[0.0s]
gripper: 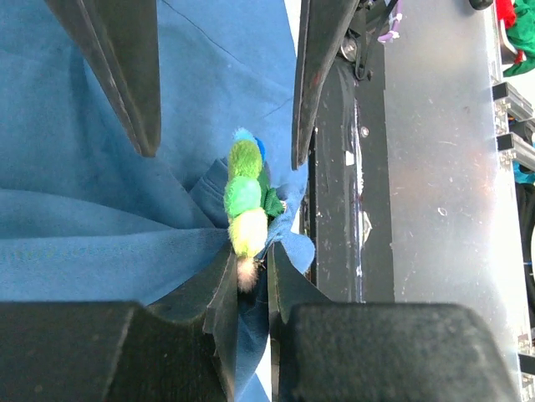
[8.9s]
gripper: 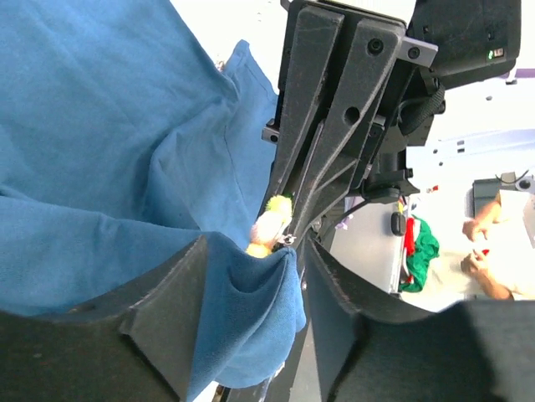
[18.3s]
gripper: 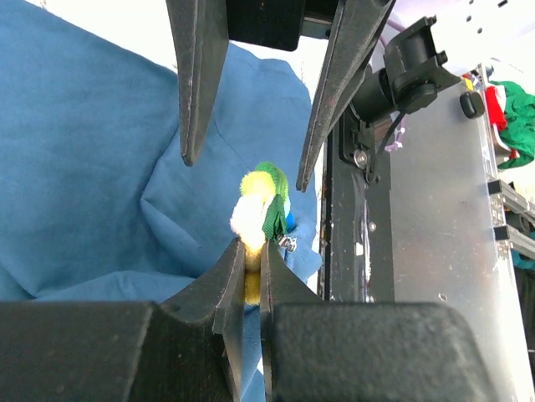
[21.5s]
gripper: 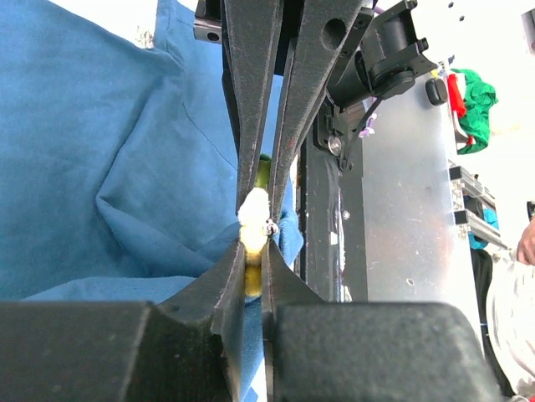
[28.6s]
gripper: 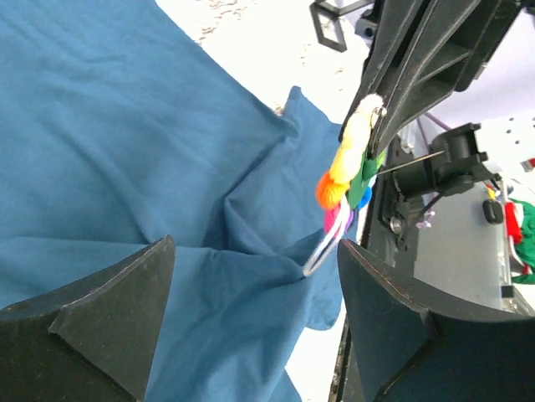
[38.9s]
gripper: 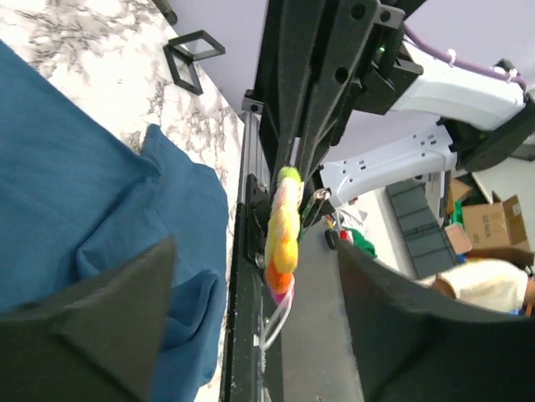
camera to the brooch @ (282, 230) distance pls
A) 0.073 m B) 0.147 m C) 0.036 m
B

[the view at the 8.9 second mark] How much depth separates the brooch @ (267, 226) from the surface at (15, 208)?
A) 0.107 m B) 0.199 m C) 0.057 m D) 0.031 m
D

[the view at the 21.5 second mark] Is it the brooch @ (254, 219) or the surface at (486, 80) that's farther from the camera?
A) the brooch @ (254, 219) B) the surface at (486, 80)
B

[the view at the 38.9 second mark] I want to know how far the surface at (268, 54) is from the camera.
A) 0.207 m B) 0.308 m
A

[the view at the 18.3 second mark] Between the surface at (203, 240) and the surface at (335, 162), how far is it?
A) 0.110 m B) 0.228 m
B

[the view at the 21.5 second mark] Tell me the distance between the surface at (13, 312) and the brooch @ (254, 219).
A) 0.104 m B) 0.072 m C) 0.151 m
A

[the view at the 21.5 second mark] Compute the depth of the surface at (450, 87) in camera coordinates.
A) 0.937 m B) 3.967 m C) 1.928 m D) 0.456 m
A

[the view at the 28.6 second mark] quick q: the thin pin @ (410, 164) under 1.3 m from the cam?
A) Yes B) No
A

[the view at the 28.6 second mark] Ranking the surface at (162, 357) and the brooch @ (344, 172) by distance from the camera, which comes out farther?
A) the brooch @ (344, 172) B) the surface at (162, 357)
B

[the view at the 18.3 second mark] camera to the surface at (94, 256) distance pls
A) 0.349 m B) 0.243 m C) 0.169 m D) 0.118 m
B

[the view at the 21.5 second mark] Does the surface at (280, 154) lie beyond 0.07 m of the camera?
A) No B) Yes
B

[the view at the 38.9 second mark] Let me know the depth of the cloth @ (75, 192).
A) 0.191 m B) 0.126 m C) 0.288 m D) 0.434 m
C

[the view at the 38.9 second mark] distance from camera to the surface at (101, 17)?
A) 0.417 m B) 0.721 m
A

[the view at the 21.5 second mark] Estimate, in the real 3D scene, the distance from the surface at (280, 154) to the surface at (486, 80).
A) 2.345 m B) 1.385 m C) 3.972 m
B

